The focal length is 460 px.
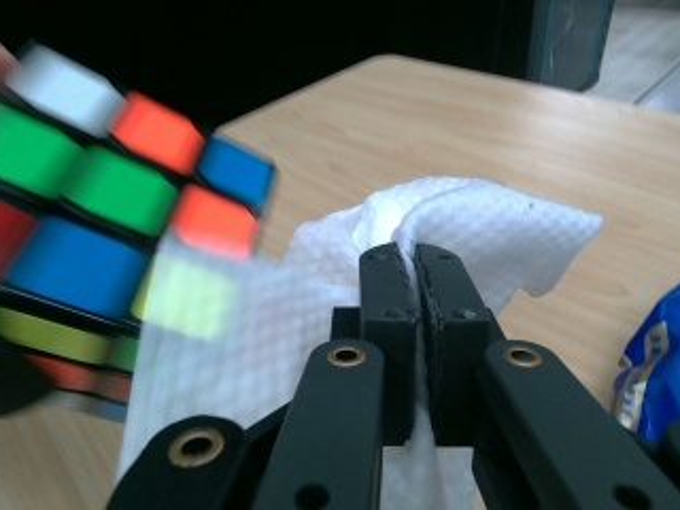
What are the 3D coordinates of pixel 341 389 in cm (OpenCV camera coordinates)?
(0.0, 1.8, 6.2)

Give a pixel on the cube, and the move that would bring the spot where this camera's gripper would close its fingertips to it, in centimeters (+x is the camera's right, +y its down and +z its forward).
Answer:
(79,200), offset (-6.8, -1.7, -1.5)

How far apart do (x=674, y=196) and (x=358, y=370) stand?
348mm

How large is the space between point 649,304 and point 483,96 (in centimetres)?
30.6

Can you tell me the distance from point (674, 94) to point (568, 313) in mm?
2048

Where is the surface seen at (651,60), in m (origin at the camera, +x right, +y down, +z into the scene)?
(1.436, -0.898, 2.027)

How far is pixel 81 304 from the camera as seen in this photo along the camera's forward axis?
8.8 cm

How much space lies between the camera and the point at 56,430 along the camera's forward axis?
0.248 metres

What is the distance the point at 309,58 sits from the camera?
129.0cm

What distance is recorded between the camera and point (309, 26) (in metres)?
1.253

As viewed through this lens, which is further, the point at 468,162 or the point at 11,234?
the point at 468,162

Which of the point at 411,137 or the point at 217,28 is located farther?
the point at 217,28

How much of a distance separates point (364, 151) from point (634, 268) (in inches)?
9.58

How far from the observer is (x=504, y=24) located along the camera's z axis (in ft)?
4.090

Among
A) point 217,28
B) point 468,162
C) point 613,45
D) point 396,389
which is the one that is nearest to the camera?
point 396,389

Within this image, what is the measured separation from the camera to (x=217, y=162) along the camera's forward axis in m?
0.117

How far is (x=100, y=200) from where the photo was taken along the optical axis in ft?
0.323

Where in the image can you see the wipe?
[472,228]

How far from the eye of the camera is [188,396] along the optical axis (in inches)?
3.50
